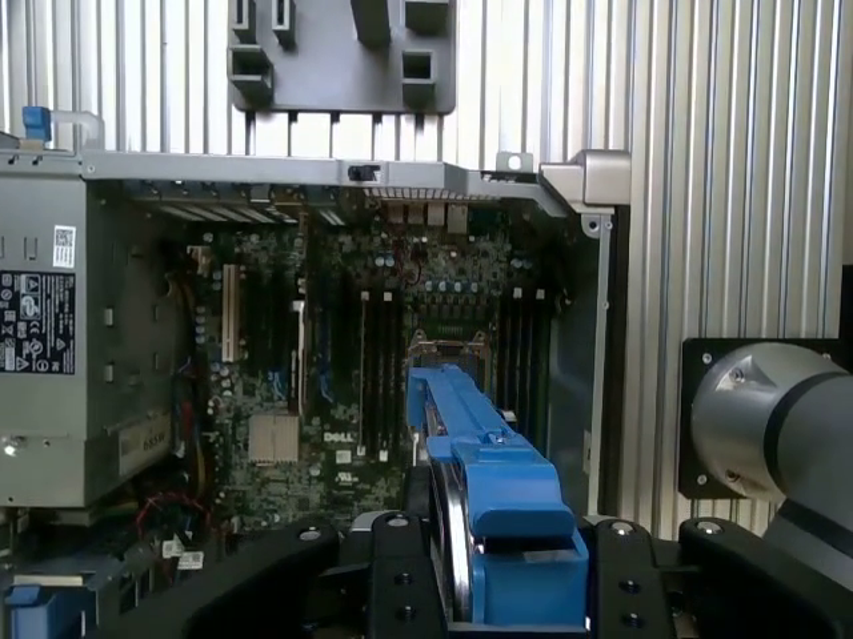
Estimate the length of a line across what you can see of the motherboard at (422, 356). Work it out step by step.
Real span: about 31.6 cm
Opposite edges: (203, 376), (548, 345)
Apparent span = sqrt((548 - 203)^2 + (376 - 345)^2) = 346 px
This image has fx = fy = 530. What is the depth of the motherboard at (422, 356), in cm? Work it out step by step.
Depth = focal length * real span / apparent span = 530 * 31.6 / 346 = 48.4 cm
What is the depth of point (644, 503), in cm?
53.0
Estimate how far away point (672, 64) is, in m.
0.507
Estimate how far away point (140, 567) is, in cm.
40.5
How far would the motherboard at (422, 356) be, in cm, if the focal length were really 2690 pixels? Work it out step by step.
Depth = focal length * real span / apparent span = 2690 * 31.6 / 346 = 245.7 cm
